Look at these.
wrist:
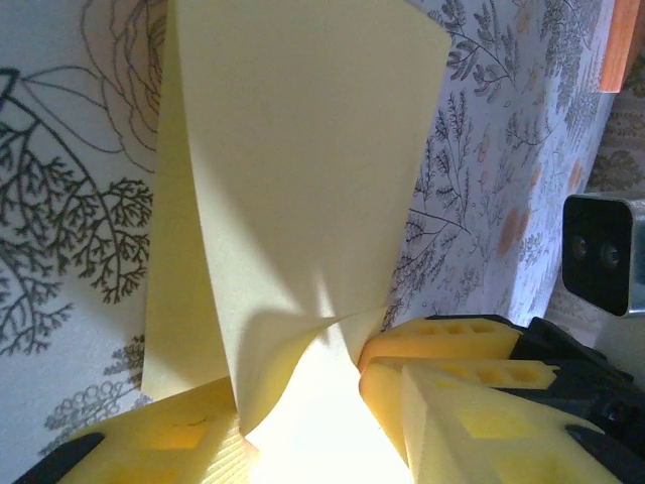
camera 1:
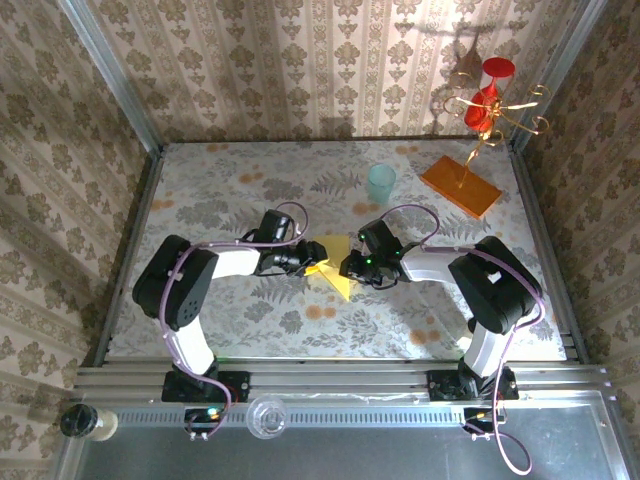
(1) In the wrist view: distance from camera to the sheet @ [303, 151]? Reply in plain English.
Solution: 9.9cm from the camera.
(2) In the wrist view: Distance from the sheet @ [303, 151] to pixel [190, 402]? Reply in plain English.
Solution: roughly 6.2cm
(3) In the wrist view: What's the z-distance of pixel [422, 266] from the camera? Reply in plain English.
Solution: 18.0cm.
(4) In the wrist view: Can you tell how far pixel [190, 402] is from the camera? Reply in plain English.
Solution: 7.4cm.
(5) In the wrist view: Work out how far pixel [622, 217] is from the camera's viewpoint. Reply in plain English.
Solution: Somewhere near 13.4cm.
